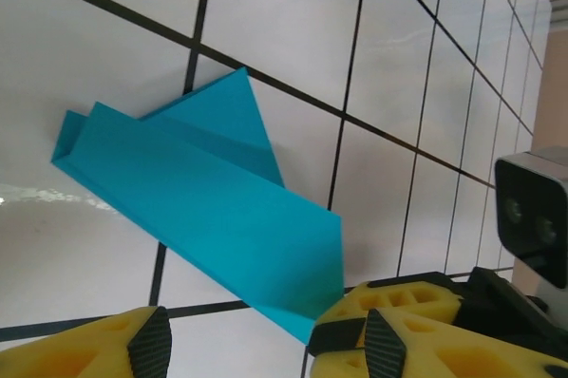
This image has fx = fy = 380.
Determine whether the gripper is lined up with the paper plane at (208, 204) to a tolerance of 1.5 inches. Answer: yes
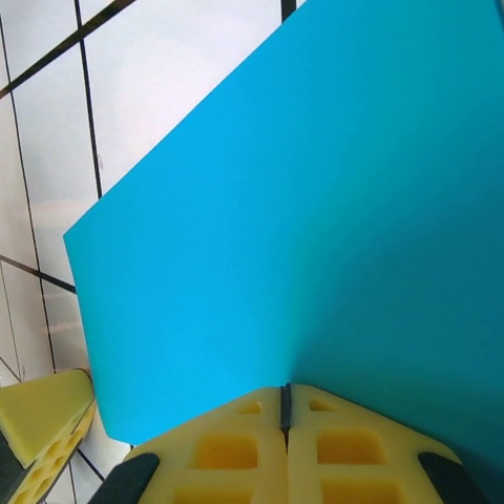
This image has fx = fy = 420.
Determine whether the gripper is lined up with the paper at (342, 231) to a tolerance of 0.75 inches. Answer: no
